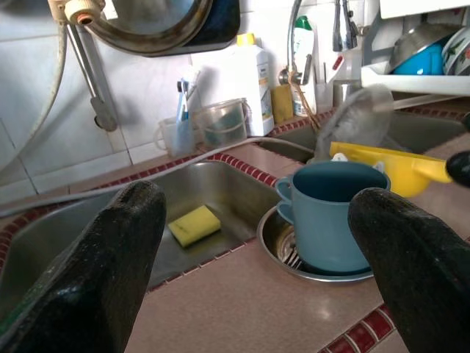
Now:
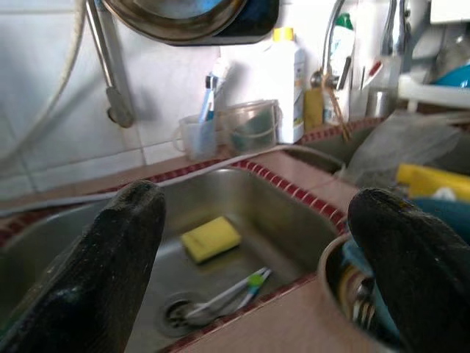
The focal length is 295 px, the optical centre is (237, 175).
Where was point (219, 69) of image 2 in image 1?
[189, 75]
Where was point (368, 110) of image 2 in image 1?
[334, 101]
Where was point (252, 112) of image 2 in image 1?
[222, 110]
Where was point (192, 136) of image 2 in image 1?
[171, 135]
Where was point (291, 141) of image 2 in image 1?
[261, 134]
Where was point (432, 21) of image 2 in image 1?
[382, 18]
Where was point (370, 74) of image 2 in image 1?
[333, 68]
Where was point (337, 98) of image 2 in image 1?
[303, 92]
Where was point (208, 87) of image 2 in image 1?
[180, 91]
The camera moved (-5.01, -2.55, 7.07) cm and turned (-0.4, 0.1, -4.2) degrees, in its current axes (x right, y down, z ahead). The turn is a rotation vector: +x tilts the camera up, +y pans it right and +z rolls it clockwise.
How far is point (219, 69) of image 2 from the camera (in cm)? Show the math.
Match in image 1: (189, 75)
Lens distortion: small
Without the rotation = (189, 75) rotated by (0.4, -0.1, 4.2) degrees = (196, 69)
Parallax in x = 196 - 219 = -23 px
Pixels from centre = 196 - 237 = -41 px
Depth = (focal length * move right - pixels from centre * move ahead) / parallax = (295 * (-5.01) - (-41) * 7.07) / (-23) = (-1477.95 - (-289.87)) / (-23) = -1188.08 / (-23) = 51.7 cm
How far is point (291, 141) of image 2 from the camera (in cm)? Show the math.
Match in image 1: (261, 134)
Lens distortion: small
Without the rotation = (261, 134) rotated by (0.4, -0.1, 4.2) degrees = (264, 134)
Parallax in x = 264 - 291 = -27 px
Pixels from centre = 264 - 237 = 27 px
Depth = (focal length * move right - pixels from centre * move ahead) / parallax = (295 * (-5.01) - 27 * 7.07) / (-27) = (-1477.95 - 190.89) / (-27) = -1668.84 / (-27) = 61.8 cm
